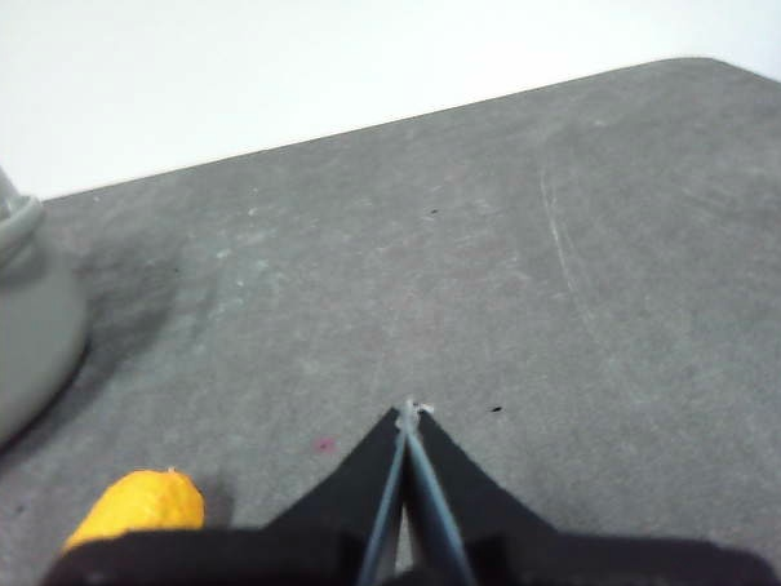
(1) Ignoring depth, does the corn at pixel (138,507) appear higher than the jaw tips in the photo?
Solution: No.
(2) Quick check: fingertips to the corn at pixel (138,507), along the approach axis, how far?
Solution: It's 7.0 centimeters.
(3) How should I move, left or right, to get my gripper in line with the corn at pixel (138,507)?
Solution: Looks like left.
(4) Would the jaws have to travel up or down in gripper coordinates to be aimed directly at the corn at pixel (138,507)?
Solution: Move down.
